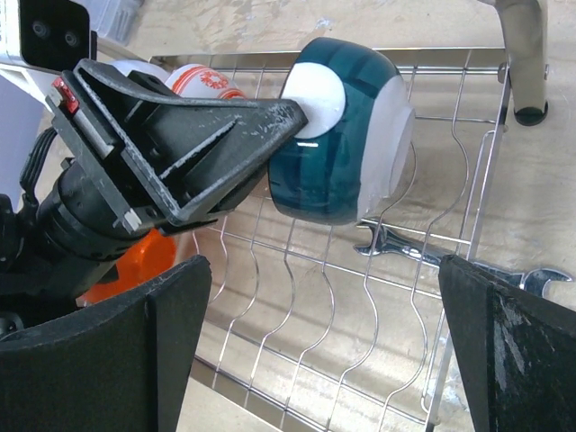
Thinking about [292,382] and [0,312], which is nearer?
[0,312]

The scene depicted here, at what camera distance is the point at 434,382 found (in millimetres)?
289

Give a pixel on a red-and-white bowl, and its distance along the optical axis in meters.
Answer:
[204, 81], 0.320 meters

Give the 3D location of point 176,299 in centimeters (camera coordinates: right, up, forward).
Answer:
(-3.3, -2.5, 12.0)

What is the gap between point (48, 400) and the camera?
0.223 feet

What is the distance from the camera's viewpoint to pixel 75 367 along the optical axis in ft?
0.244

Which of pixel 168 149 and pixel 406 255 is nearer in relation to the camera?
pixel 168 149

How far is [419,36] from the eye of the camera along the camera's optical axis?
1.125 feet

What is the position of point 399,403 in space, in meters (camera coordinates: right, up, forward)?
(0.089, -0.151, 0.302)

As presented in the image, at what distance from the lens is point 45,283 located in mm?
260

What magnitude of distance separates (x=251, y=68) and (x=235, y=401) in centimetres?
35.8

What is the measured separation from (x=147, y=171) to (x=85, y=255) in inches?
3.20

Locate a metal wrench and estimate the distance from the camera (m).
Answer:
[423,252], 0.309 m

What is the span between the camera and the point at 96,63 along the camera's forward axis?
220 mm

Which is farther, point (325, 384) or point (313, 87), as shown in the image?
point (325, 384)

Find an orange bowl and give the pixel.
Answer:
(123, 265)

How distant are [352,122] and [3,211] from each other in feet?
0.659

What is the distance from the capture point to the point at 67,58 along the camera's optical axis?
24.6 centimetres

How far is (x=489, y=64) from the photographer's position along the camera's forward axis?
303 millimetres

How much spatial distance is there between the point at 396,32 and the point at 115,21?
43.0 cm
